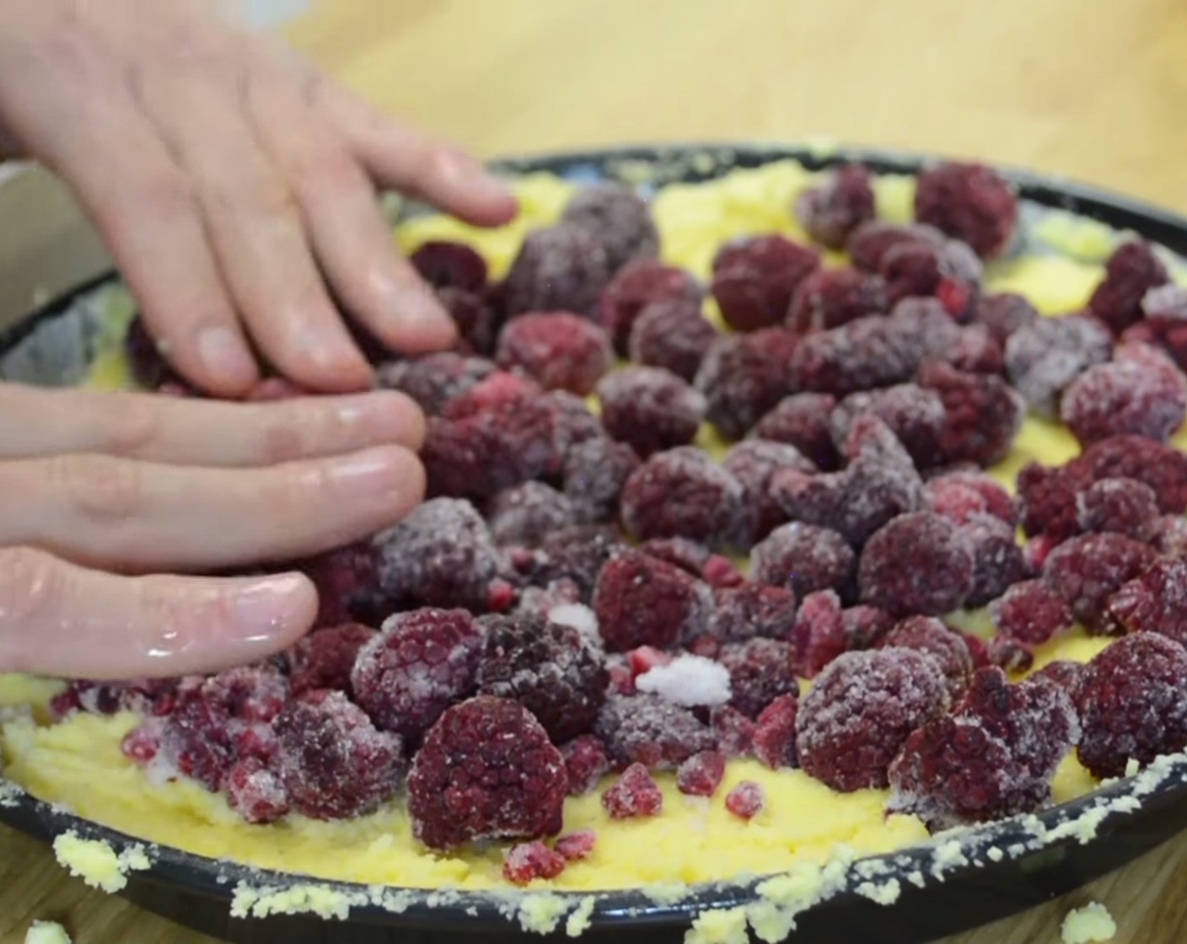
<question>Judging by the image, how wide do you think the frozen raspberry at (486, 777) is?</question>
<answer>2.2 cm</answer>
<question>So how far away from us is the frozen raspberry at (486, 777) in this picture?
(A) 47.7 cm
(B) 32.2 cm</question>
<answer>B</answer>
